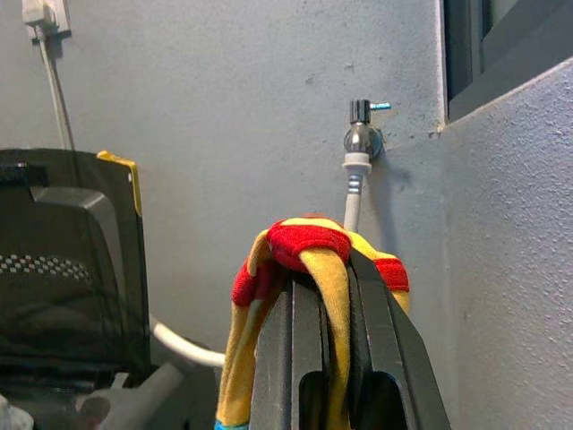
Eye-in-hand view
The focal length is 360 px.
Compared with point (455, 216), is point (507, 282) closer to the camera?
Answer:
yep
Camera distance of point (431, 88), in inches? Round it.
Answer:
19 inches
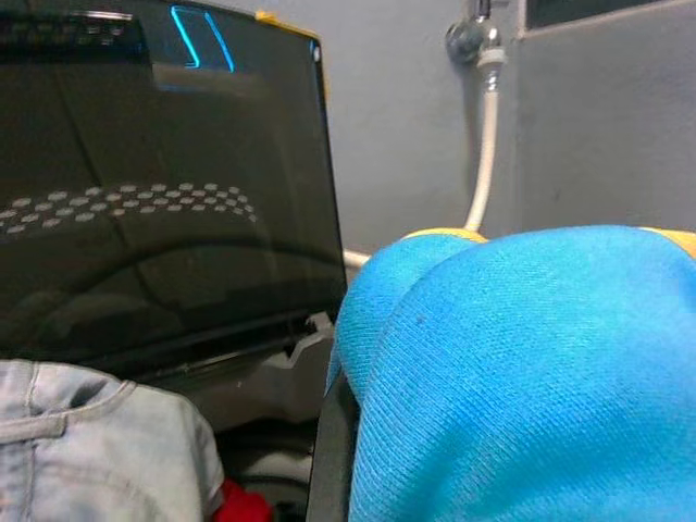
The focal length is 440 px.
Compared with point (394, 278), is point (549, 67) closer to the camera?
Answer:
nope
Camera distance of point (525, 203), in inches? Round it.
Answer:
27 inches
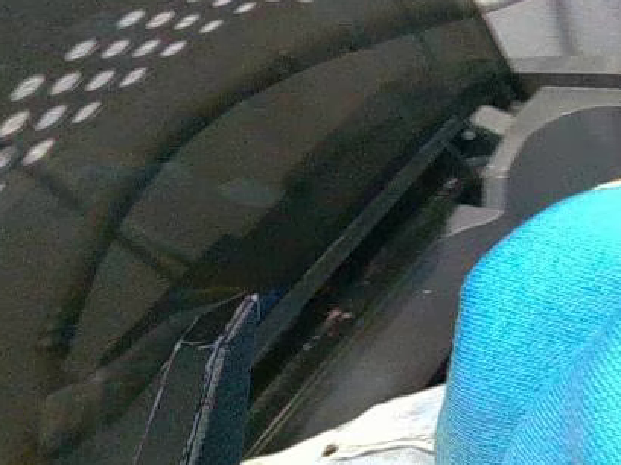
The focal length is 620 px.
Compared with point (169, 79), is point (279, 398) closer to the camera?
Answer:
nope
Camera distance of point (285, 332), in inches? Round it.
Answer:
11 inches
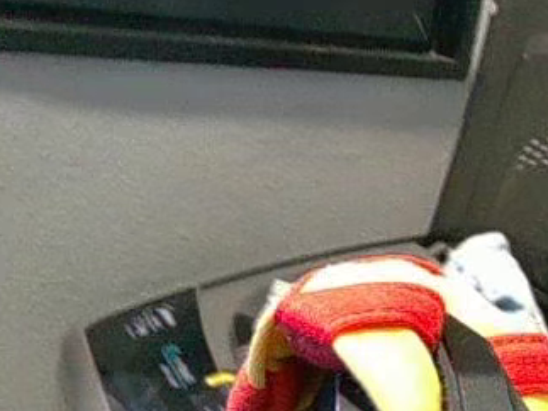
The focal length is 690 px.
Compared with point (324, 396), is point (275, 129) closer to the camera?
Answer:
nope
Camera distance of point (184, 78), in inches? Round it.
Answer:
27 inches
